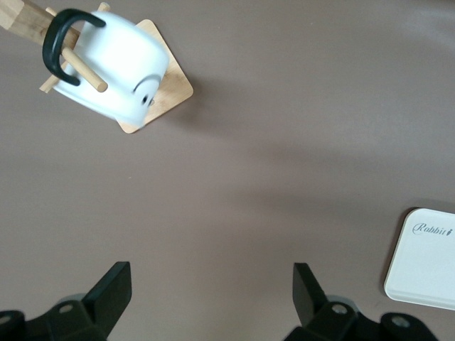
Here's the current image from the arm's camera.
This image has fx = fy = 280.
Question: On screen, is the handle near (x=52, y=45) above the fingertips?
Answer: yes

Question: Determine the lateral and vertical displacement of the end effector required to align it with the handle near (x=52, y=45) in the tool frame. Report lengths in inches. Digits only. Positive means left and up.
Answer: 5.2, 6.3

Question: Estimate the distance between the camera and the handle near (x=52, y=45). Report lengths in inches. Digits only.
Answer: 8.7

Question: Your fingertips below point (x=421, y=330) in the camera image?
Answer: no

